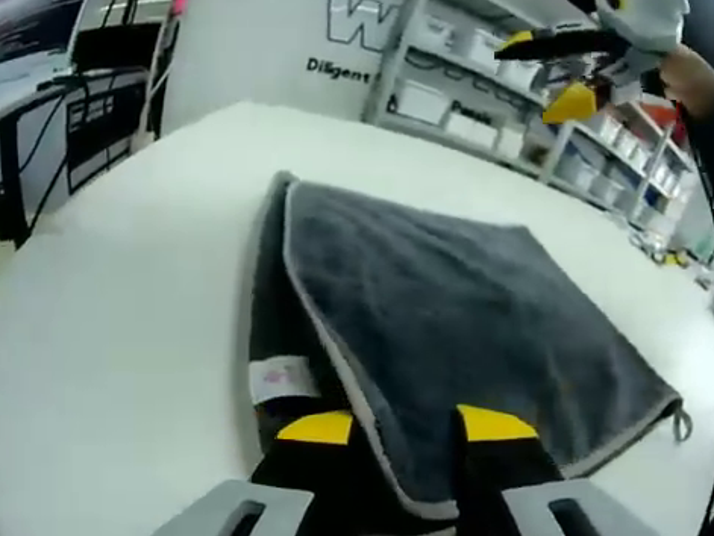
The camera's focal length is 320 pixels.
what is distance of pixel column 511, row 470 to the camera About 2.5 inches
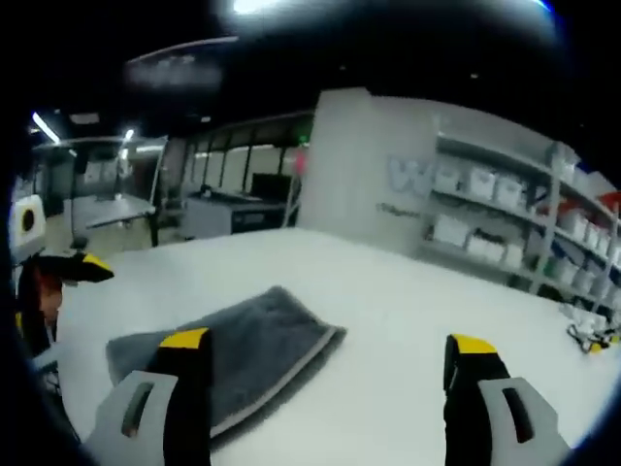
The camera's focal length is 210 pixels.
what is distance of pixel column 467, row 189 to the camera About 63.7 inches
